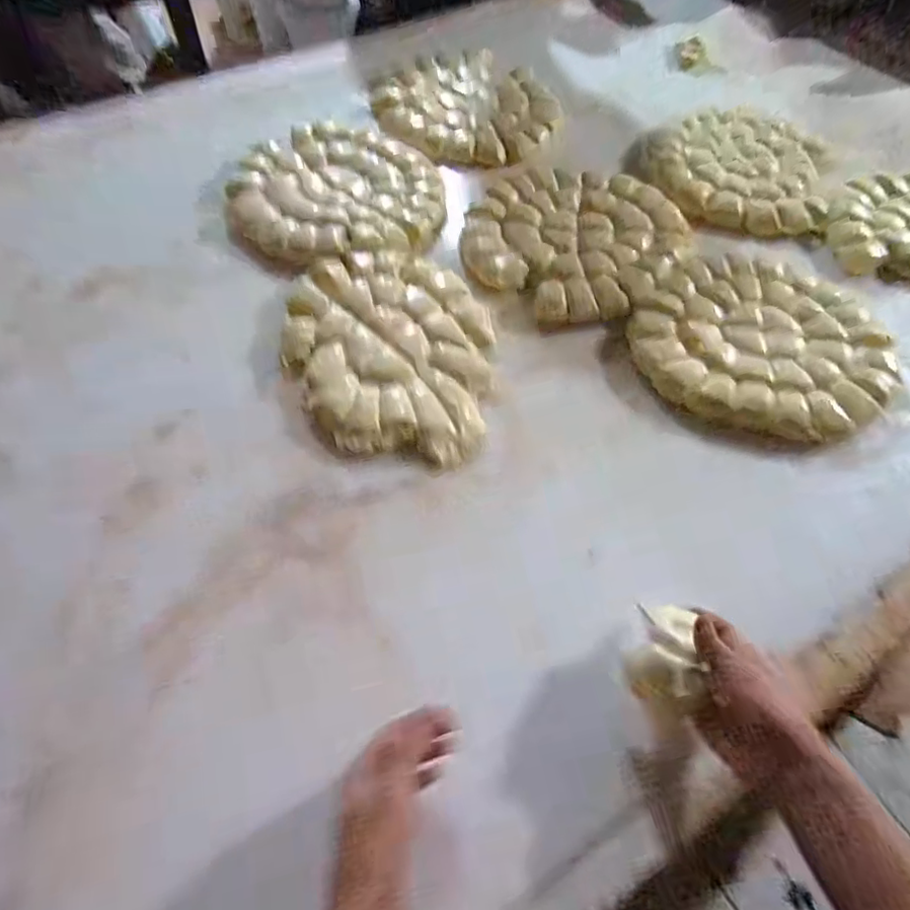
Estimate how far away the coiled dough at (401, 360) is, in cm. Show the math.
Opposite edges: (391, 251), (390, 454)
Actual span ≈ 22.8 cm
Apparent span = √((391 - 390)² + (454 - 251)²) = 203 px
Focal length ≈ 610 px
Distance = focal length · actual span / apparent span = 610 · 22.8 / 203 = 68.5 cm
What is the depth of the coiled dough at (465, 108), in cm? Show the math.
Opposite edges: (378, 124), (557, 98)
Actual span ≈ 28.3 cm
Apparent span = √((557 - 378)² + (124 - 98)²) = 181 px
Distance = focal length · actual span / apparent span = 610 · 28.3 / 181 = 95.4 cm
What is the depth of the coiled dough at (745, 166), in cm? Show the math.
Opposite edges: (638, 150), (827, 194)
Actual span ≈ 28.4 cm
Apparent span = √((827 - 638)² + (194 - 150)²) = 194 px
Distance = focal length · actual span / apparent span = 610 · 28.4 / 194 = 89.3 cm
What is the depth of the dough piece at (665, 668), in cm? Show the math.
Opposite edges: (665, 605), (665, 710)
Actual span ≈ 8.0 cm
Apparent span = 710 - 605 = 105 px
Distance = focal length · actual span / apparent span = 610 · 8.0 / 105 = 46.5 cm
